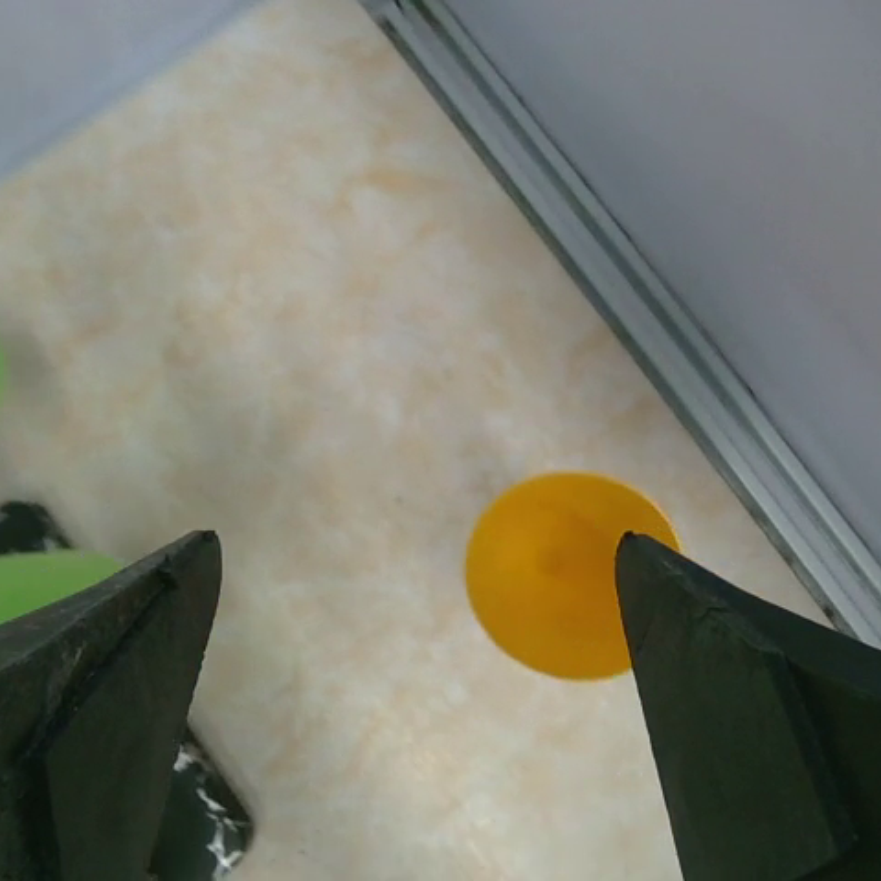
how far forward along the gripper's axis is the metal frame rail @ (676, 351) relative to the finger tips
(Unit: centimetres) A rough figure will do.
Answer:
26
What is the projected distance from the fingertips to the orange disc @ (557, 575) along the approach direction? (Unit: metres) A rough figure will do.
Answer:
0.06
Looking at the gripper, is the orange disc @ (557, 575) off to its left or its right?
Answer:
right
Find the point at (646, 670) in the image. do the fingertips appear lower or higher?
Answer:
higher
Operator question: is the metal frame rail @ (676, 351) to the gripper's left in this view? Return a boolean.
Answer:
false
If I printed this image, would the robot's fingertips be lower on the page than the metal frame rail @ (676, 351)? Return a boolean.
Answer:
true
